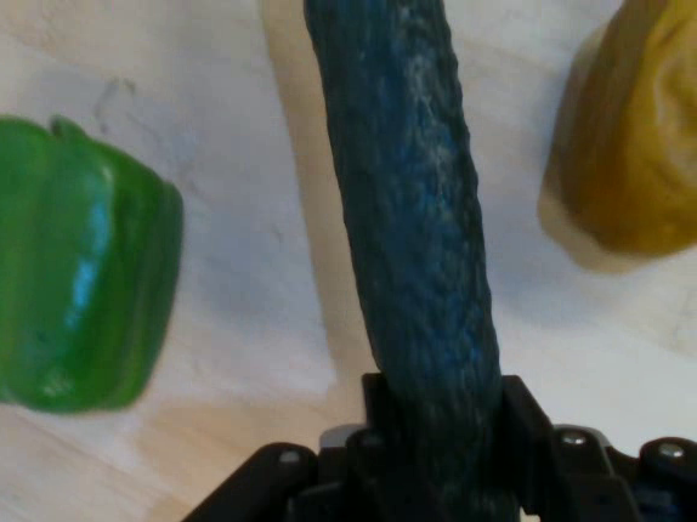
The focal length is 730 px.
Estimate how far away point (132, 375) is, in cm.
24.3
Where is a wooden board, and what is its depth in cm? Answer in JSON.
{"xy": [241, 243], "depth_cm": 27.5}
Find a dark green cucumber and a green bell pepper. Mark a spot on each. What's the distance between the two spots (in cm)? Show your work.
Dark green cucumber: at (412, 231), depth ≈ 15.2 cm
Green bell pepper: at (47, 266), depth ≈ 21.1 cm
Offset across the image ≈ 9.6 cm
Depth offset = 21.1 − 15.2 = 5.9 cm
Straight-line distance = √(offset across the image² + depth offset²) = √(9.6² + 5.9²) = 11.3 cm
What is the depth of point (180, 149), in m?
0.279
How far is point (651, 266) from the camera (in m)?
0.258
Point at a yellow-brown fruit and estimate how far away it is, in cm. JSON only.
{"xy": [636, 135], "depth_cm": 19.9}
